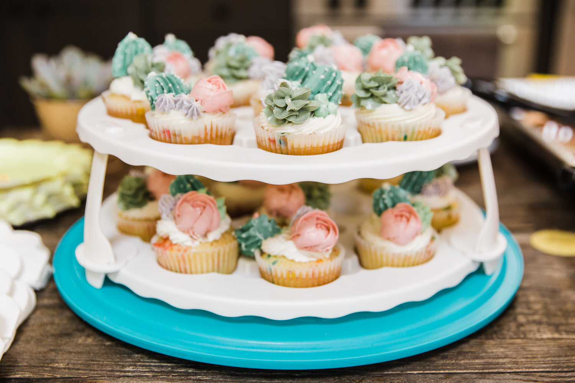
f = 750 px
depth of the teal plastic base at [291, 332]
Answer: Approx. 576 mm.
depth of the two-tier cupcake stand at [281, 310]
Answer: Approx. 571 mm.
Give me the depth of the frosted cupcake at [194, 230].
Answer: Approx. 631 mm.
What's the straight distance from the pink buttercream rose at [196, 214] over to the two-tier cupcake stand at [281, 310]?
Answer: Approx. 116 mm.
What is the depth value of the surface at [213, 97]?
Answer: Approx. 597 mm.
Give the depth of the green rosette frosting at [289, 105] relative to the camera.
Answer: Approx. 556 mm.
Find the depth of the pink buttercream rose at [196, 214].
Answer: Approx. 627 mm.
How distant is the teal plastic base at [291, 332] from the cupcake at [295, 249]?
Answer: Approx. 70 mm.
